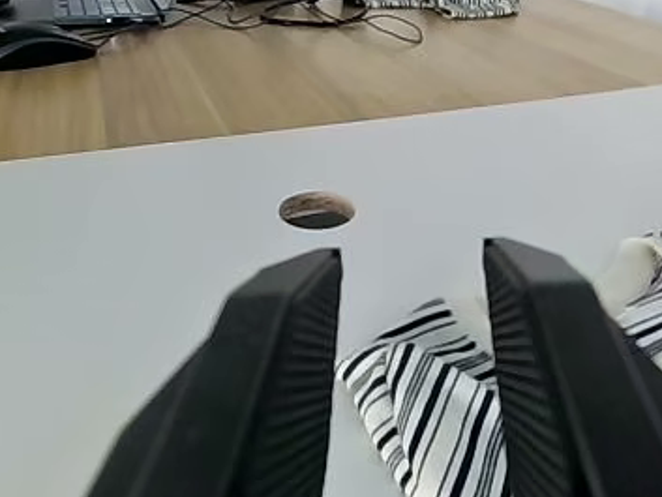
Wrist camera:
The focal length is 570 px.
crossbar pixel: not in the image
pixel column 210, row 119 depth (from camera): 50 cm
